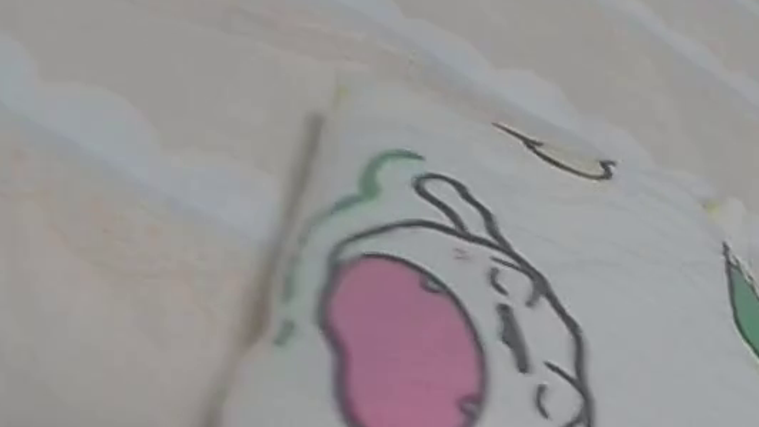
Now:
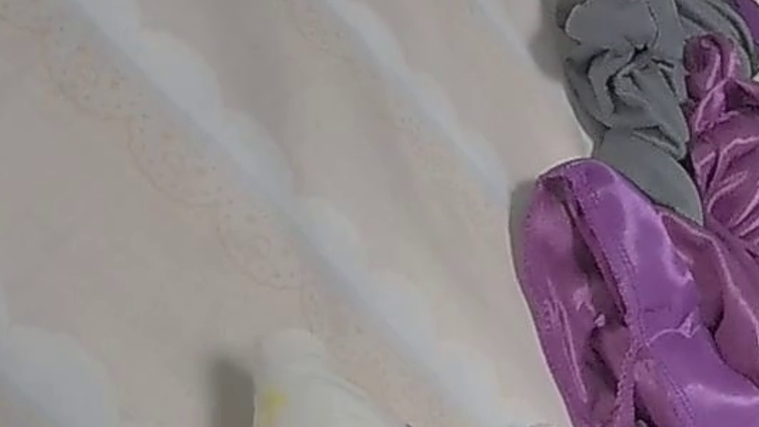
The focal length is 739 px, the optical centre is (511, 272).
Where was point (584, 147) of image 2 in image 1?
out of view
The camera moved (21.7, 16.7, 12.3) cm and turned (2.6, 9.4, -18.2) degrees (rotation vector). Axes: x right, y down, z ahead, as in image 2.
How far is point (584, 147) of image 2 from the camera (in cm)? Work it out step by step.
Match in image 1: out of view, so can't triangulate
Depth: about 31.4 cm
